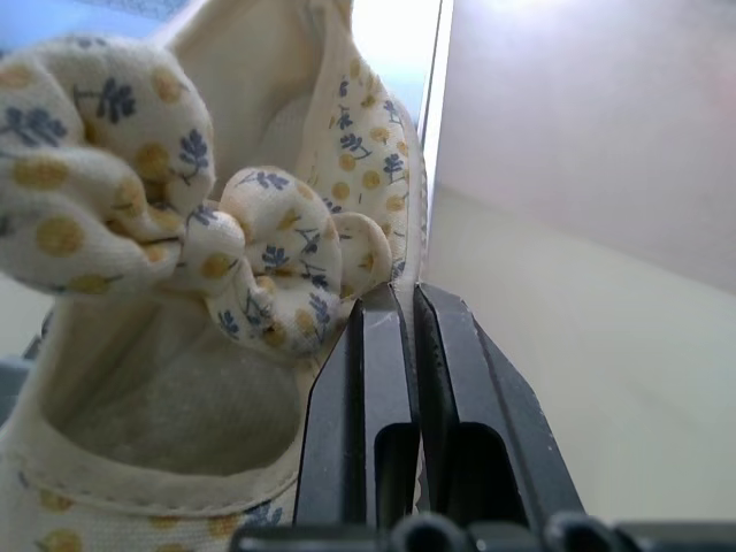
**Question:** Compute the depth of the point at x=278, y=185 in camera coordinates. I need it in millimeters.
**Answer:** 85 mm

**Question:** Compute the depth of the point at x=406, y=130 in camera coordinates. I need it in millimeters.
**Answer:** 125 mm

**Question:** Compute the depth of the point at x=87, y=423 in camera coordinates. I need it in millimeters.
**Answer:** 90 mm

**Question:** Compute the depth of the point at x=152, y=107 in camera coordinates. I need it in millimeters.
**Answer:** 60 mm

